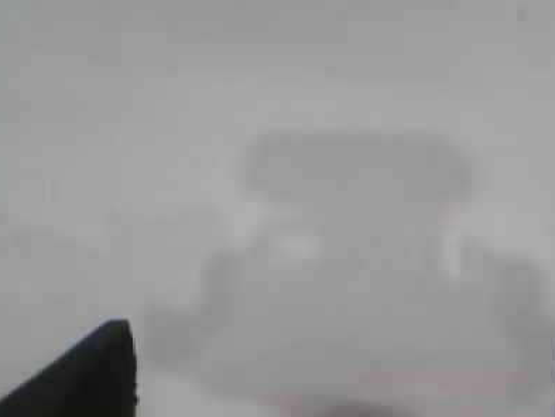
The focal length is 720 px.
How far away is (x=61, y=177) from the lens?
29.2cm

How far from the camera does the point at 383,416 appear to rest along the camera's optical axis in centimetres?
25.0

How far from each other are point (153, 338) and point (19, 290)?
0.193ft

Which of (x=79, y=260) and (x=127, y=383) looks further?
(x=79, y=260)

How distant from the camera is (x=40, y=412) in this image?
0.309ft

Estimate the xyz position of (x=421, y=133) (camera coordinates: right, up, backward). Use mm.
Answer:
(51, 27, -255)

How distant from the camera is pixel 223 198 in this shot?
0.270 meters

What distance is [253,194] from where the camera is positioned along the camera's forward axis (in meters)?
0.267

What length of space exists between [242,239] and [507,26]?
4.92 inches

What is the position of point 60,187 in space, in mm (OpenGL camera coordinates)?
(-83, 8, -291)

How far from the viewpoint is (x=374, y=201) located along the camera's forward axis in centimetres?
25.5

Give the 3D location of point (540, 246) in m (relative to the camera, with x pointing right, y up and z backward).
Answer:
(0.090, -0.013, -0.242)

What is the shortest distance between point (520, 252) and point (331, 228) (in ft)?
0.218

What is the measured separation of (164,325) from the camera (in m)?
0.272

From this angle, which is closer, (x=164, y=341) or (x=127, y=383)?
(x=127, y=383)

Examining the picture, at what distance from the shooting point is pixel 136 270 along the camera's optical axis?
0.277 metres

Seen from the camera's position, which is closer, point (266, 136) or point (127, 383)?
point (127, 383)

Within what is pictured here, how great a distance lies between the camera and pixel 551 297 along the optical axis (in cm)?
24.0

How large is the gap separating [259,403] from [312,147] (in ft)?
0.305

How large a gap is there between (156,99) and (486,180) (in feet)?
0.423

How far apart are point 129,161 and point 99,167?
0.041 ft
